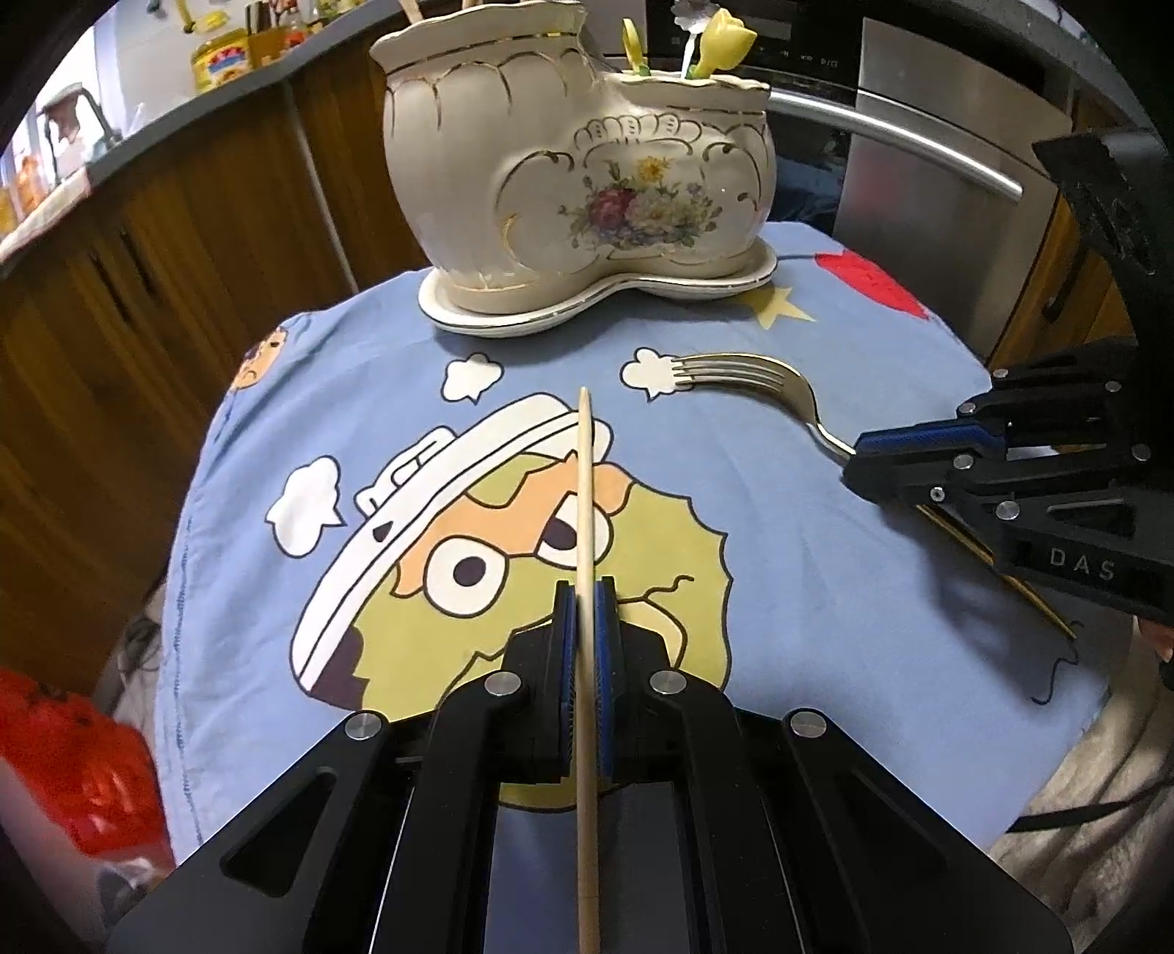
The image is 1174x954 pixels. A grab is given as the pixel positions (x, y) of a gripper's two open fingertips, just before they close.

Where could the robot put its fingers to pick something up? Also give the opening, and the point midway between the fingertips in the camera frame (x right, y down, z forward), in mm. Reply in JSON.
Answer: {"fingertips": [[749, 409], [783, 355]], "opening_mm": 42, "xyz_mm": [74, -43, 172]}

